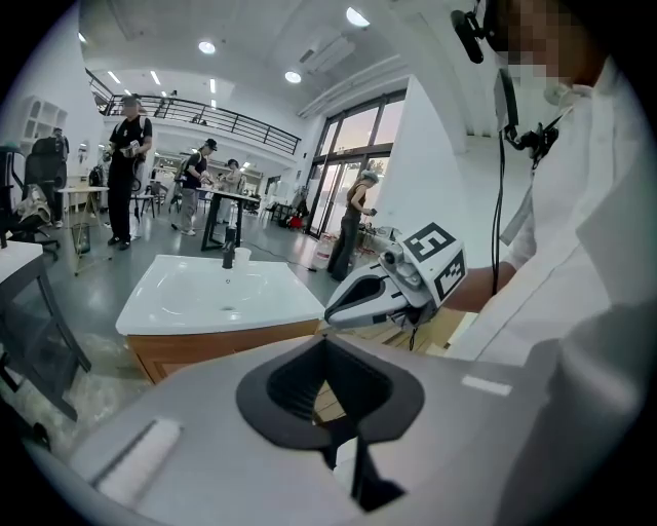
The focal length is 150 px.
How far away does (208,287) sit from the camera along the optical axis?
1.581 ft

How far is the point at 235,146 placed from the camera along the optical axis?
3551 mm

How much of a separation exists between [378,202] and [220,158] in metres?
4.71

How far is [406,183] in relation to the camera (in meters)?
2.19

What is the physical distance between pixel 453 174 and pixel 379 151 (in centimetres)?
166.7

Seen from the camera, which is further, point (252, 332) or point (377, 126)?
point (377, 126)

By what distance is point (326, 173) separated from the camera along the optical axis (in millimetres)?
4100

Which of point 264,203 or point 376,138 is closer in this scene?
point 376,138

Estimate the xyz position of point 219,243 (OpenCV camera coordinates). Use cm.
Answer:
(-150.6, -22.9, 188.6)

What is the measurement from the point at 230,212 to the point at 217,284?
340.2 cm

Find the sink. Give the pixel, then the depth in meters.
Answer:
(195,298), 0.401 meters

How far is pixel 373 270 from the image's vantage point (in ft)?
0.73

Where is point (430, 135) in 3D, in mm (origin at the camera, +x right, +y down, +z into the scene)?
(1652, -2021, 1806)

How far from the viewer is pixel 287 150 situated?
4420 millimetres

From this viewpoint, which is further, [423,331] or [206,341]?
[423,331]

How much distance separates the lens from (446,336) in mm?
1891

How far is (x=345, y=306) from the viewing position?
0.639 ft

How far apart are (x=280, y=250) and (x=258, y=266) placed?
1991mm
